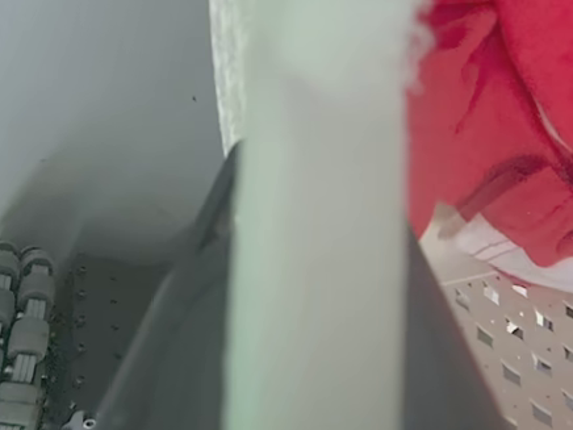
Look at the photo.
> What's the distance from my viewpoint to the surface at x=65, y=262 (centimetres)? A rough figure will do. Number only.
25
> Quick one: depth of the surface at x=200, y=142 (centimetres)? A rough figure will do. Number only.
24
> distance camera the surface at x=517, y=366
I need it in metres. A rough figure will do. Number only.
0.24
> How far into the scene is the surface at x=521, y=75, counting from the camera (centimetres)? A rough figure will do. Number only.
19
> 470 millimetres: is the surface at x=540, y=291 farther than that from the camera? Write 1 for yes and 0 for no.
0
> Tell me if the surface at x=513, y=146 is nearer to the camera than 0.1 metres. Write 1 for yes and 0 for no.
0
